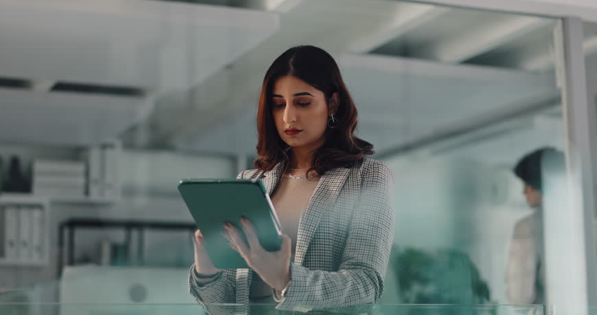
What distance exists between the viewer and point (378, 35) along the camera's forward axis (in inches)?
146

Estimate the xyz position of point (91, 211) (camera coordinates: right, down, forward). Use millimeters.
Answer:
(-911, 238, 3187)

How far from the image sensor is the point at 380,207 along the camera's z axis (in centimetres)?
142

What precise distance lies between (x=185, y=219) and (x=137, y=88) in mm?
640

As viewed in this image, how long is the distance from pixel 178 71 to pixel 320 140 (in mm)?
1948

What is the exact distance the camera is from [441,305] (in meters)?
1.20

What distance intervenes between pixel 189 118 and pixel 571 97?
7.00ft

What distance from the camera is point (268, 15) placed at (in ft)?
11.5

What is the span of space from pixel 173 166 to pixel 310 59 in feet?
6.18

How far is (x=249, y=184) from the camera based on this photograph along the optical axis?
1203 millimetres

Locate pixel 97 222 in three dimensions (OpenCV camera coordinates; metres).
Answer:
(-0.89, 0.29, 3.18)

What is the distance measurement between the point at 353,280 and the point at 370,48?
250cm

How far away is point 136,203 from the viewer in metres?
3.25

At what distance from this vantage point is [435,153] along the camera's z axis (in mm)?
3703

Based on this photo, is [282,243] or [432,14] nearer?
[282,243]

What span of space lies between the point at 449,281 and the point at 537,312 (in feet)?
8.15

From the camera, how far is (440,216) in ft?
12.1

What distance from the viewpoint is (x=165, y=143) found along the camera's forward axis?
130 inches

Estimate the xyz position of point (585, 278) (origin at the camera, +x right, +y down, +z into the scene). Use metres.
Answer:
(1.55, 0.66, 3.90)

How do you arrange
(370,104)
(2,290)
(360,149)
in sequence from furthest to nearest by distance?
(370,104) → (2,290) → (360,149)

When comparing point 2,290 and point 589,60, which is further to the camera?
point 589,60

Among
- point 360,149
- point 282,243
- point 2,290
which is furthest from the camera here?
point 2,290

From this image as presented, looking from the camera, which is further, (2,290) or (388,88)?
(388,88)
